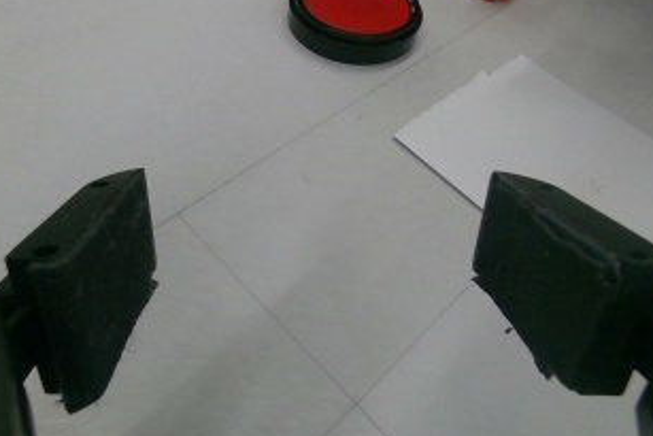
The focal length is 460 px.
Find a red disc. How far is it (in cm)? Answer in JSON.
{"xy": [364, 11], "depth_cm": 23.3}
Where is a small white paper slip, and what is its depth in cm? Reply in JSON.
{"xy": [515, 124], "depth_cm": 21.5}
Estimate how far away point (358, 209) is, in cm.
18.2
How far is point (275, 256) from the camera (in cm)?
16.8
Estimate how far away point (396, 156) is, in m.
0.199
